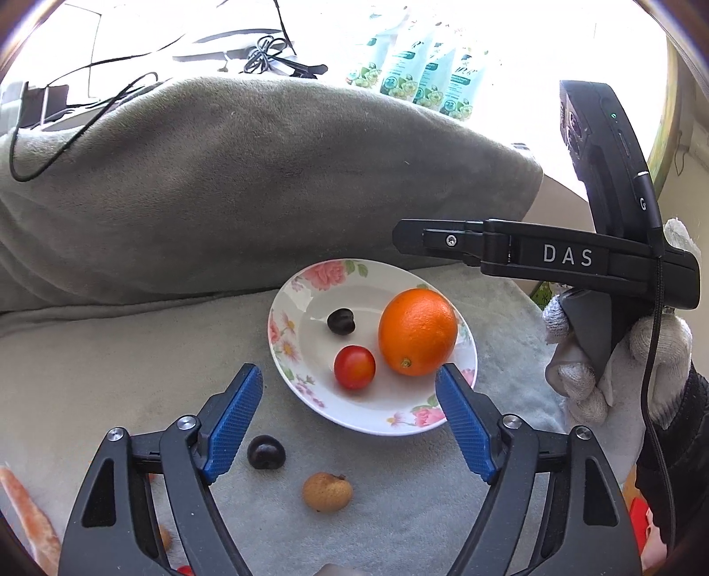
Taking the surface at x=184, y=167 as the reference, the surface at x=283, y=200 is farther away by 58 mm.
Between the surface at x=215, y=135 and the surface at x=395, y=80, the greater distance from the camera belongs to the surface at x=395, y=80.
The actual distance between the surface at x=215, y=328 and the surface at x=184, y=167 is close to 136 mm.
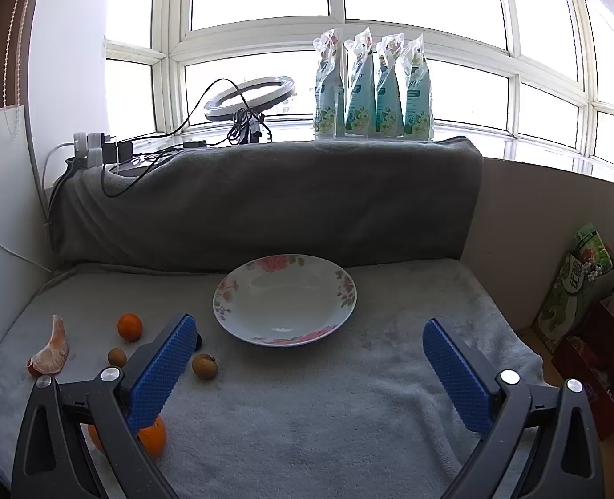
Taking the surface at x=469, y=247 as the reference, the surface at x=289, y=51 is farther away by 475 mm.
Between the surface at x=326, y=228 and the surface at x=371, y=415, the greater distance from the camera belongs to the surface at x=326, y=228.
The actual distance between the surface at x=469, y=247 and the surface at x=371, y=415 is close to 353 mm.
